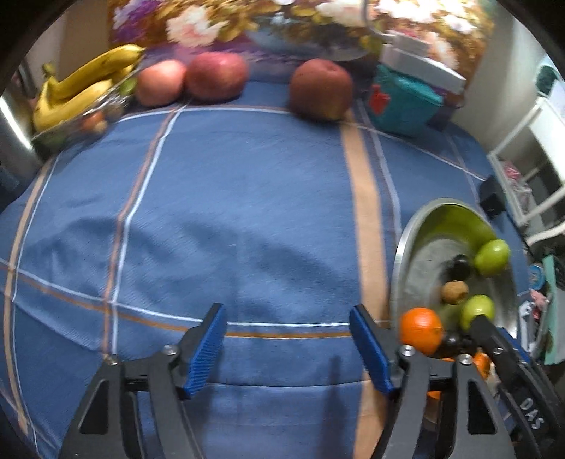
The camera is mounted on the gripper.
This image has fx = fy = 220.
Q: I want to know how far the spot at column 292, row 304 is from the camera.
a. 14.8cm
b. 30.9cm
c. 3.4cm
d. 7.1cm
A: a
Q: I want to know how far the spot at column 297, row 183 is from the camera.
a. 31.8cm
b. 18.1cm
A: b
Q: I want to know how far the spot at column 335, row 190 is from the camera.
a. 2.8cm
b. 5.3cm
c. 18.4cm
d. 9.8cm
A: c
